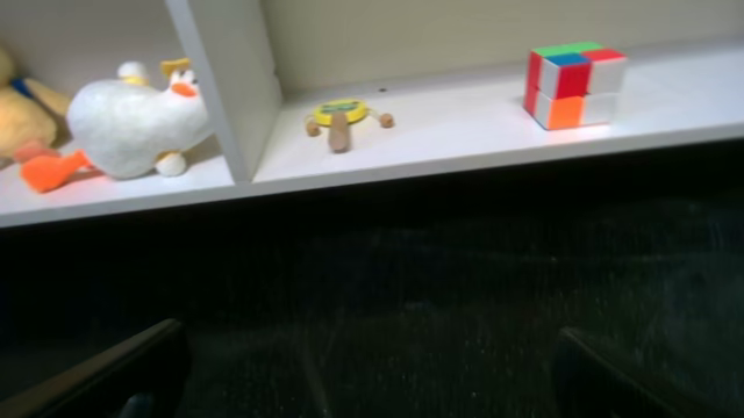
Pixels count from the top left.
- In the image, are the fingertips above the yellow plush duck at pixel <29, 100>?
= no
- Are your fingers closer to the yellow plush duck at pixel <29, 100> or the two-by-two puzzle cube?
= two-by-two puzzle cube
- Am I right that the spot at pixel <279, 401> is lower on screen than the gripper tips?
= yes
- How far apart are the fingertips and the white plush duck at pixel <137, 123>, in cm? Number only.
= 26.5
